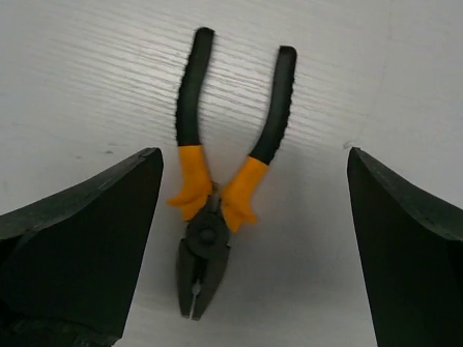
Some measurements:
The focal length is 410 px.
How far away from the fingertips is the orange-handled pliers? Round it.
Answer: 6cm
